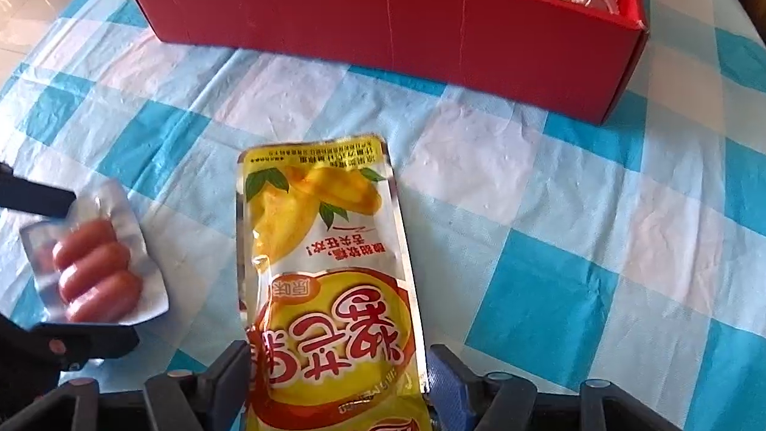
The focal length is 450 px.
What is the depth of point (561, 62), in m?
0.175
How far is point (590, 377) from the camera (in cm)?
15.9
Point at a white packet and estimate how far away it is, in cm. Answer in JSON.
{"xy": [111, 204], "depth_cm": 21.3}
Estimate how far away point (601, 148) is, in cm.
19.5
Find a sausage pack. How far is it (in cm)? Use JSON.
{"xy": [90, 262], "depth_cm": 19.3}
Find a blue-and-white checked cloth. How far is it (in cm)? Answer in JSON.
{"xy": [641, 251], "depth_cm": 17.3}
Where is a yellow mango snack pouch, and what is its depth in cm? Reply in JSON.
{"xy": [327, 301], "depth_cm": 14.9}
